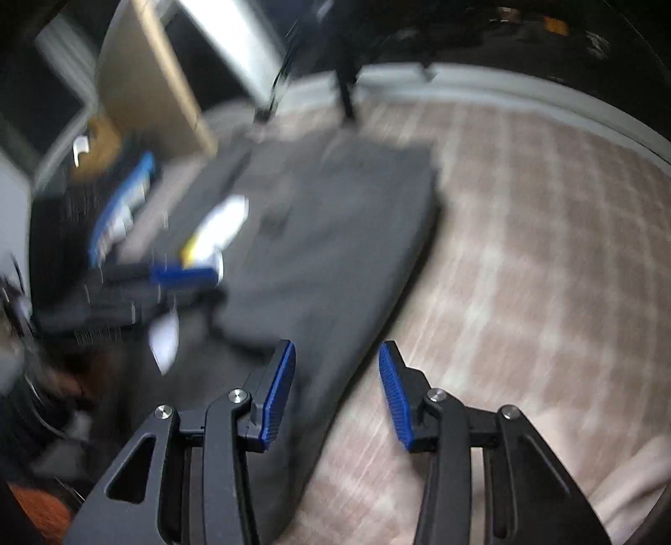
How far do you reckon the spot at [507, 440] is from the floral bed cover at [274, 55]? I don't see the floral bed cover anywhere in the frame.
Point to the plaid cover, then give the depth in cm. [524, 260], 13.0 cm
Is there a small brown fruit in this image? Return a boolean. False
